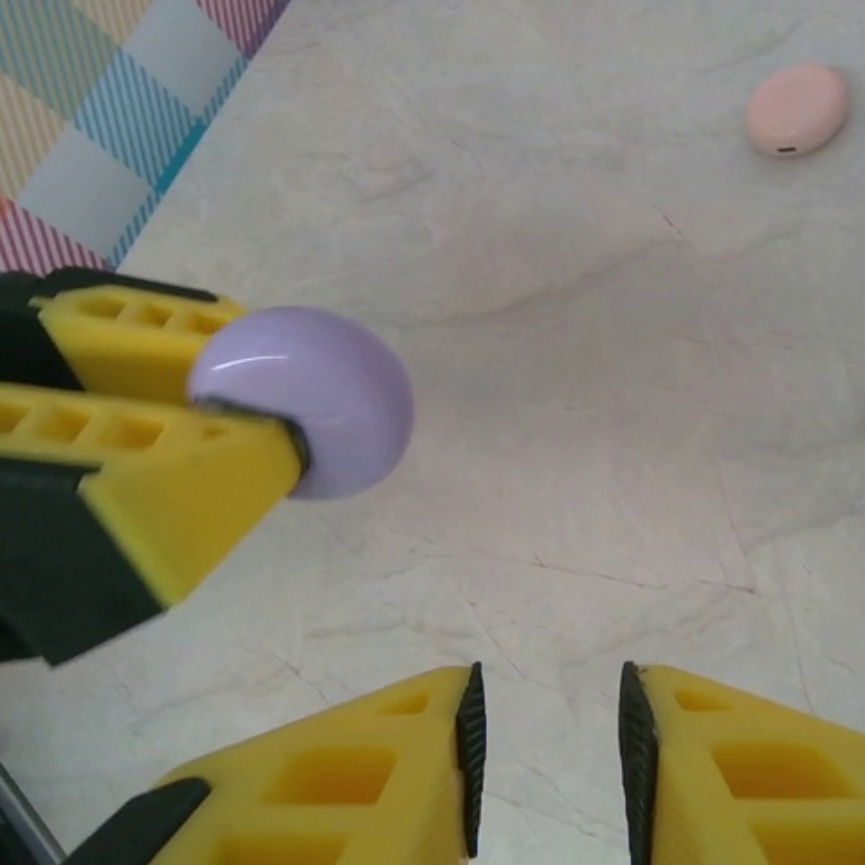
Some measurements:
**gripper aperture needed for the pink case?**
around 2.0 inches

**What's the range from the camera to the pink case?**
around 13.7 inches

